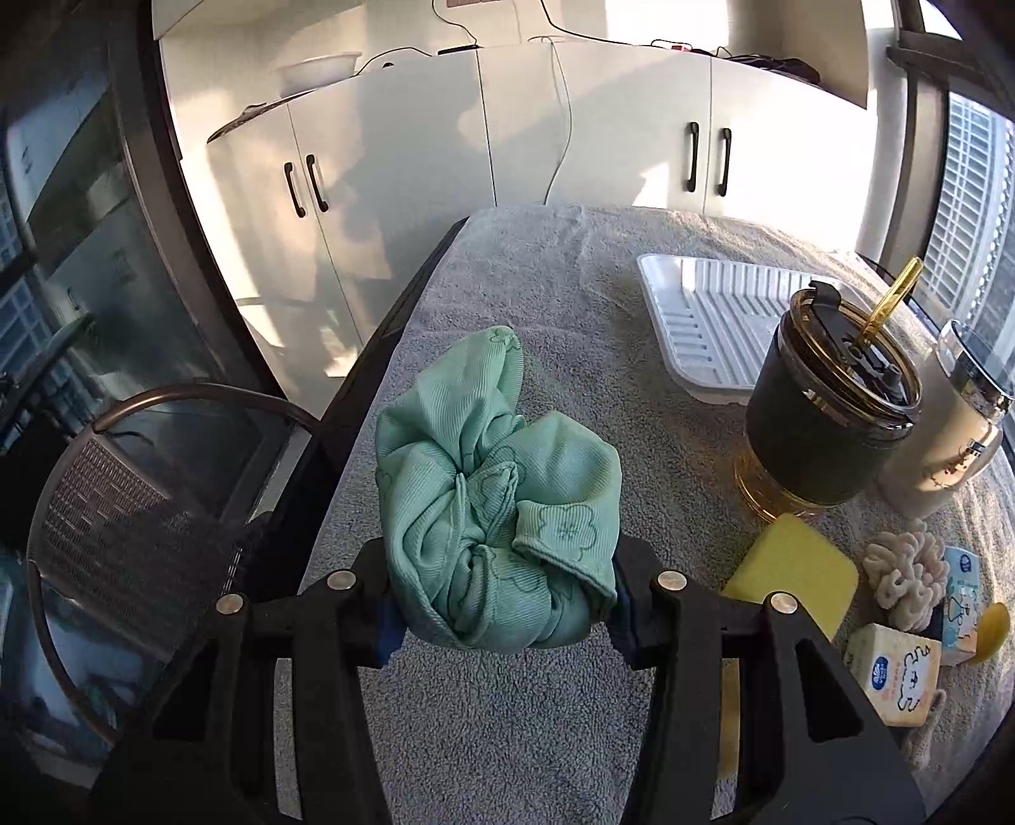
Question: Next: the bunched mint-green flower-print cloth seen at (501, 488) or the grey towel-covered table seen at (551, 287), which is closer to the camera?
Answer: It looks like the bunched mint-green flower-print cloth is nearer.

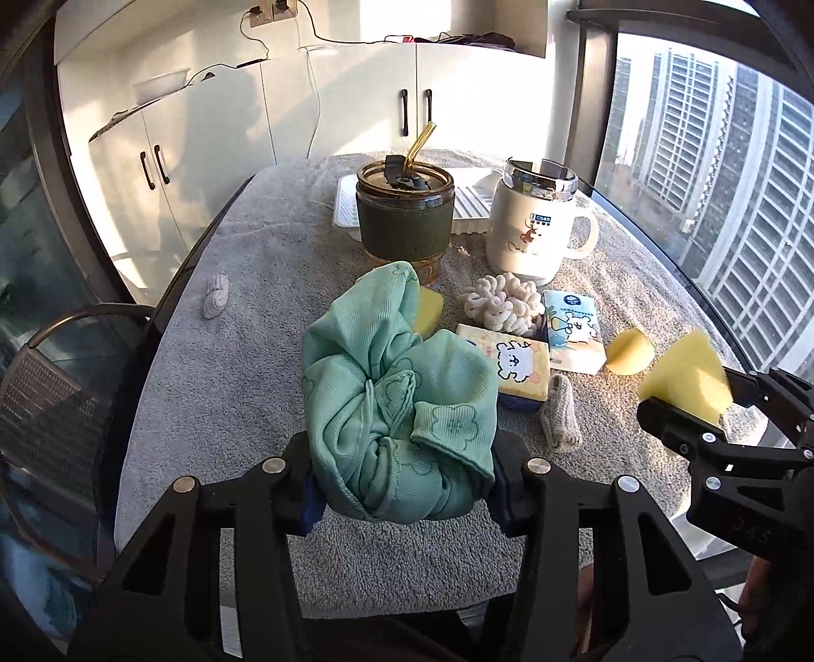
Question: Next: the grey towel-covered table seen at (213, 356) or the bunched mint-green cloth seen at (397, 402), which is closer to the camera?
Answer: It looks like the bunched mint-green cloth is nearer.

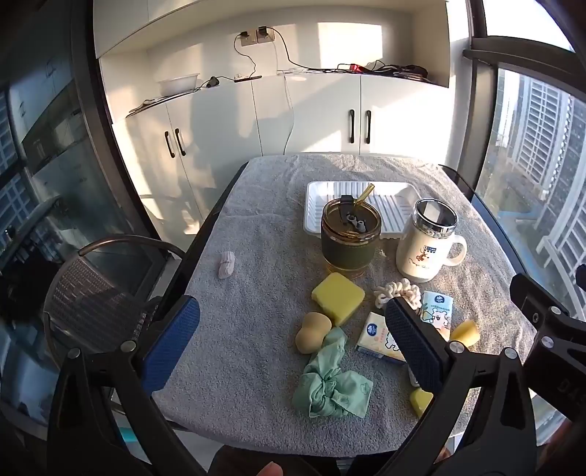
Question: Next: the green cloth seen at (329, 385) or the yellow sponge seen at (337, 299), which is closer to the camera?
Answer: It looks like the green cloth is nearer.

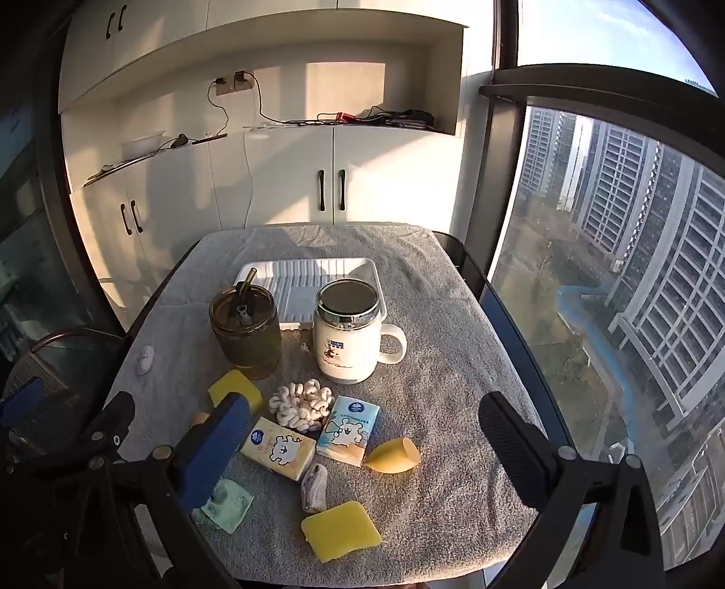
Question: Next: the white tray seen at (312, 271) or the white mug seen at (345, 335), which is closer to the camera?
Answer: It looks like the white mug is nearer.

